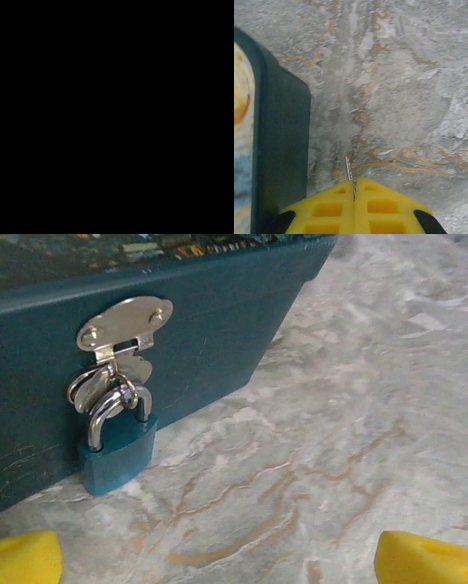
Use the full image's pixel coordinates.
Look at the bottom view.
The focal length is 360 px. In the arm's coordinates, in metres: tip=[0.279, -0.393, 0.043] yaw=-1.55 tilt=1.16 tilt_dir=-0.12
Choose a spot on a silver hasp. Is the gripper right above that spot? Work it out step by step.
Silver hasp: pixel (124, 327)
Going straight down, the gripper lands at: (194, 576)
Error right in the image ~ -0.033 m
Error up in the image ~ 0.030 m
Image right, in the arm's axes = (cos(yaw), sin(yaw)) = (cos(-1.55), sin(-1.55)) = (0.021, -1.000)
Image up, in the arm's axes = (-sin(yaw), cos(yaw)) = (1.000, 0.021)
Move = error right * image right + error up * image up = -0.033 * (0.021, -1.000) + 0.030 * (1.000, 0.021) = (0.029, 0.034) m
New position = tip + move = (0.279, -0.393) + (0.029, 0.034) = (0.308, -0.359) m
Distance to move = sqrt(0.029**2 + 0.034**2) = 0.045 m
Lined up (within 0.02 m)? 0.045 >= 0.02, so no
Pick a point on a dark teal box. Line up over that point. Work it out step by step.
Dark teal box: pixel (0, 381)
Going straight down, the gripper lands at: (194, 576)
Error right in the image ~ -0.053 m
Error up in the image ~ 0.014 m
Image right, in the arm's axes = (cos(yaw), sin(yaw)) = (cos(-1.55), sin(-1.55)) = (0.021, -1.000)
Image up, in the arm's axes = (-sin(yaw), cos(yaw)) = (1.000, 0.021)
Move = error right * image right + error up * image up = -0.053 * (0.021, -1.000) + 0.014 * (1.000, 0.021) = (0.013, 0.053) m
New position = tip + move = (0.279, -0.393) + (0.013, 0.053) = (0.292, -0.340) m
Distance to move = sqrt(0.013**2 + 0.053**2) = 0.055 m
Lined up already (within 0.02 m)? 0.055 >= 0.02, so no
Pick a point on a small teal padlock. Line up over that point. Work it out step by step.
Small teal padlock: pixel (119, 458)
Going straight down, the gripper lands at: (194, 576)
Error right in the image ~ -0.029 m
Error up in the image ~ 0.025 m
Image right, in the arm's axes = (cos(yaw), sin(yaw)) = (cos(-1.55), sin(-1.55)) = (0.021, -1.000)
Image up, in the arm's axes = (-sin(yaw), cos(yaw)) = (1.000, 0.021)
Move = error right * image right + error up * image up = -0.029 * (0.021, -1.000) + 0.025 * (1.000, 0.021) = (0.024, 0.030) m
New position = tip + move = (0.279, -0.393) + (0.024, 0.030) = (0.303, -0.363) m
Distance to move = sqrt(0.024**2 + 0.030**2) = 0.038 m
Lined up already (within 0.02 m)? 0.038 >= 0.02, so no
